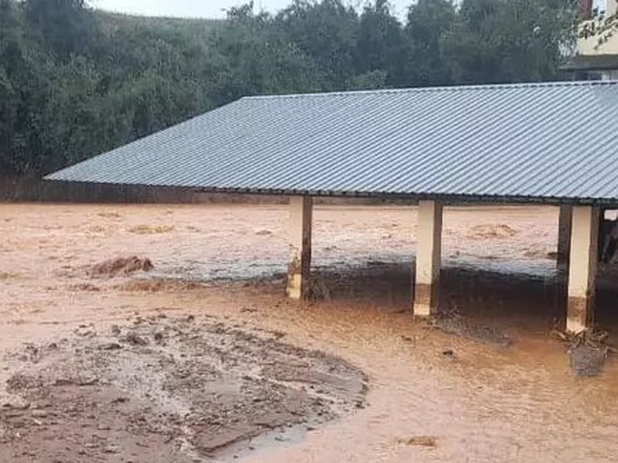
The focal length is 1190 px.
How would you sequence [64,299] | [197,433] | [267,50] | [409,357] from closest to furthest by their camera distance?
[197,433]
[409,357]
[64,299]
[267,50]

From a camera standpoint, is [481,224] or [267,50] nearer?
[481,224]

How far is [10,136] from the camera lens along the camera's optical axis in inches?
1492

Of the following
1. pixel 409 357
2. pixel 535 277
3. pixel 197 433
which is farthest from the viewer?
pixel 535 277

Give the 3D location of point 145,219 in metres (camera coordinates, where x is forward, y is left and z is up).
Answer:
(32.85, 4.52, 0.34)

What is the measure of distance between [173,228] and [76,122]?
1030 centimetres

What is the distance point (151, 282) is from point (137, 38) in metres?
31.2

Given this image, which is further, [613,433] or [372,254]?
[372,254]

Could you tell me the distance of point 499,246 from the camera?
2828 cm

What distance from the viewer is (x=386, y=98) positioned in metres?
21.1

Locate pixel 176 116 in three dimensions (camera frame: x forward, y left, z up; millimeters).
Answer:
(43408, 4838, 4147)

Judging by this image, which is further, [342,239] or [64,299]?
[342,239]

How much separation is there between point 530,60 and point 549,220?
50.5 feet

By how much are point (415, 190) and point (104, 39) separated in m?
34.0

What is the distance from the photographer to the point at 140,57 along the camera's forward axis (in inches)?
1842

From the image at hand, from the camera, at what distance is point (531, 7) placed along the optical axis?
47.2 meters

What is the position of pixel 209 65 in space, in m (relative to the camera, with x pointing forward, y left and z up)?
(48.73, 4.07, 6.70)

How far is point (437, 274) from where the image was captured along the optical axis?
1668 centimetres

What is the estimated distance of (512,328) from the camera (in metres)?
16.3

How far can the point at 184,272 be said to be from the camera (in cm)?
2120

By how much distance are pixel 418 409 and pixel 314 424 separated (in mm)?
1396

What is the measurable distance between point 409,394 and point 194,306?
557 cm

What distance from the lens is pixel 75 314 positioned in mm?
16023
